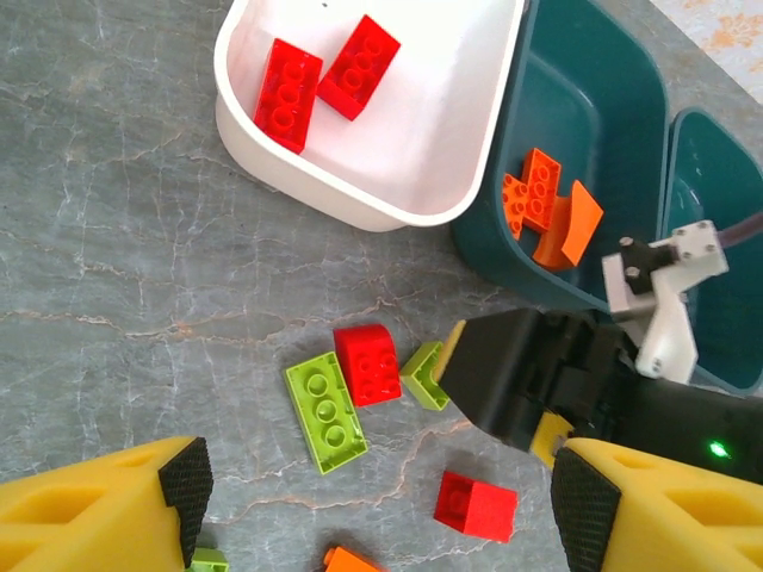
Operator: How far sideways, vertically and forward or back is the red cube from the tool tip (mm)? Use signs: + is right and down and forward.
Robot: (58, 174, 132)
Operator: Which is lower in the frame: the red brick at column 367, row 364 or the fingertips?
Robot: the fingertips
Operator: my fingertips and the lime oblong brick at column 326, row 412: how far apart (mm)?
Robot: 191
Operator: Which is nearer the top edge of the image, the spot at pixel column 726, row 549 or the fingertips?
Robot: the fingertips
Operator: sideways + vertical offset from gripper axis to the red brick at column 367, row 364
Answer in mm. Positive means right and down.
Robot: (-8, 91)
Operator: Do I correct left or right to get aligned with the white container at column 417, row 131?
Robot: right
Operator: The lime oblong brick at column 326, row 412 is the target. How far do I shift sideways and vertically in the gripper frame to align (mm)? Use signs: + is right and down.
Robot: (-33, 116)
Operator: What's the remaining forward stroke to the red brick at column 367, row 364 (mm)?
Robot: 163
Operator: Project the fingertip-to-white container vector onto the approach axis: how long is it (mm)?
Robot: 293
